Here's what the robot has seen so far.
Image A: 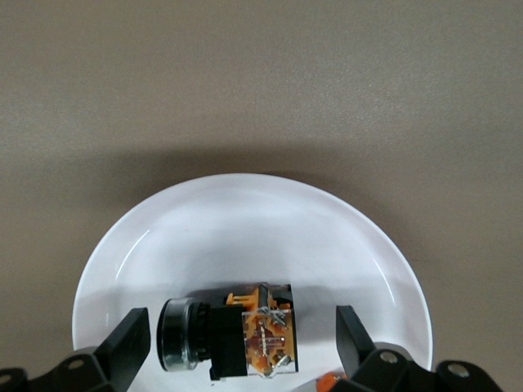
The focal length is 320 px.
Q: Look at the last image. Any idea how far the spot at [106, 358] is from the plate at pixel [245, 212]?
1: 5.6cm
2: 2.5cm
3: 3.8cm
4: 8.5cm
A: 4: 8.5cm
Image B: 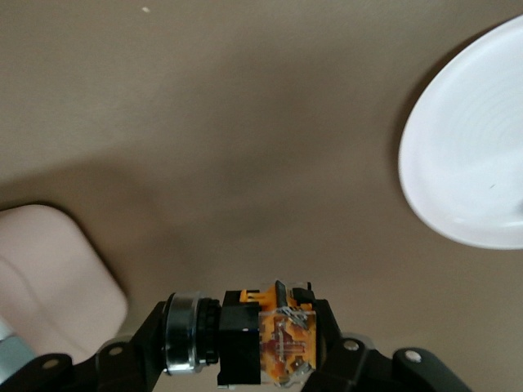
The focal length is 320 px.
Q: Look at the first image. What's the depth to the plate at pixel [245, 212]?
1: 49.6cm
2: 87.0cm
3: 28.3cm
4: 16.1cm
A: 4: 16.1cm
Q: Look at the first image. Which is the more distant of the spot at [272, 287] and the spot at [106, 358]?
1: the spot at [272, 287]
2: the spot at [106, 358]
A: 1: the spot at [272, 287]
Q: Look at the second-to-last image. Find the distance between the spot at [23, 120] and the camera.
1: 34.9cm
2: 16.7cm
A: 2: 16.7cm
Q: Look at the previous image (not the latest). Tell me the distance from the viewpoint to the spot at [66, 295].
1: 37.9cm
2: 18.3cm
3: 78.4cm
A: 2: 18.3cm
